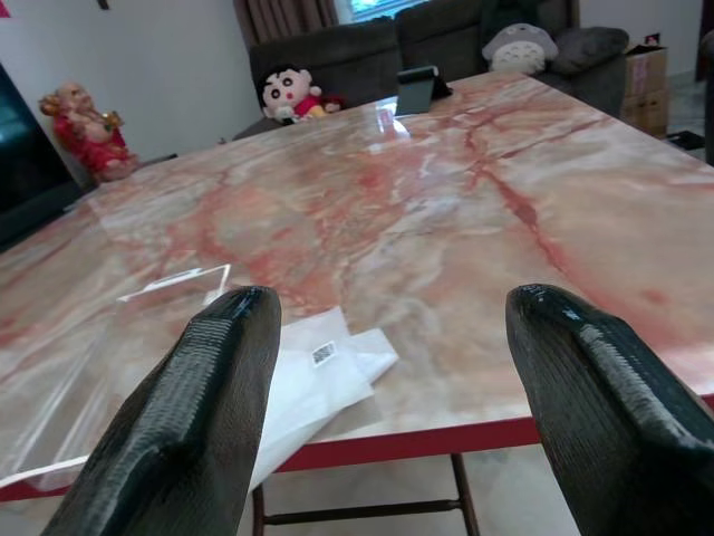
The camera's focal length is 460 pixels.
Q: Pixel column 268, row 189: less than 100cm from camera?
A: yes
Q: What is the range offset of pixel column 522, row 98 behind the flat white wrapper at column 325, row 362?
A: Subtracting the depth of the flat white wrapper at column 325, row 362 from that of pixel column 522, row 98 gives 41.0cm.
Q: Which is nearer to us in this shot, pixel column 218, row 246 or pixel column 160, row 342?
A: Of pixel column 218, row 246 and pixel column 160, row 342, nearest the camera position is pixel column 160, row 342.
